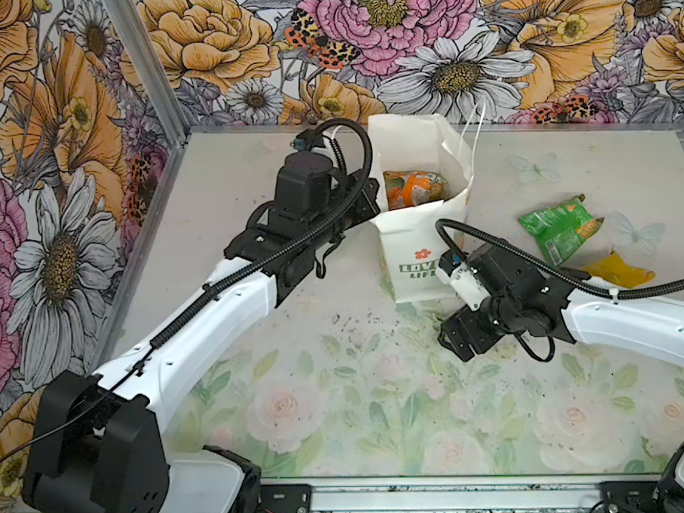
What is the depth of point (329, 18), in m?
1.060
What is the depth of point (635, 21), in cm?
107.2
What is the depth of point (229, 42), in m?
1.102
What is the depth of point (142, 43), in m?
1.071
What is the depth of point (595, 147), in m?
1.220
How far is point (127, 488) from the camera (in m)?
0.409
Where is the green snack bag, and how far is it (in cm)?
(564, 230), 100.4 cm
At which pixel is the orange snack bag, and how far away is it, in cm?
(403, 189), 96.2 cm
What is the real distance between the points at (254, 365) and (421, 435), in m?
0.295
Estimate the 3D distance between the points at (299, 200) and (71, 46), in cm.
57.2
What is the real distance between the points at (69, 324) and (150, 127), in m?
0.445
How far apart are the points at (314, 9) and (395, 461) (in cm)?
79.8
